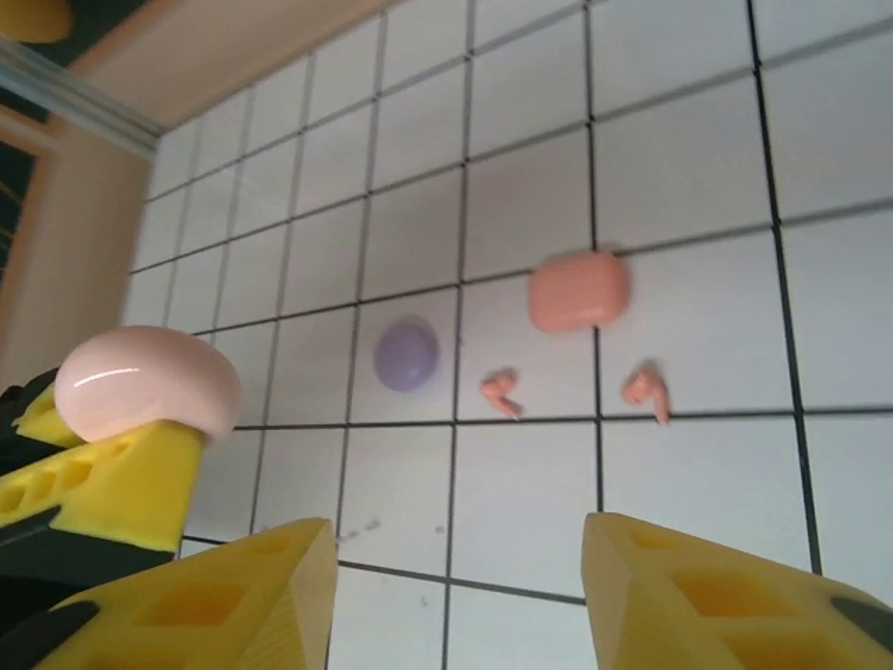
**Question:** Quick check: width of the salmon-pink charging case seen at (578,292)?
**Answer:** 6.0 centimetres

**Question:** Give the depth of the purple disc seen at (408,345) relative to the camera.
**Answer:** 38.9 centimetres

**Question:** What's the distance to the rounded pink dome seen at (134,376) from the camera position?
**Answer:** 14.9 centimetres

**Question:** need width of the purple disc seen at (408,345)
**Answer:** 4.7 centimetres

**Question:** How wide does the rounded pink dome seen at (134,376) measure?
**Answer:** 2.7 centimetres

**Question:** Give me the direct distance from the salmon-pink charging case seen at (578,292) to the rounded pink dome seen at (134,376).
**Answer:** 24.2 centimetres

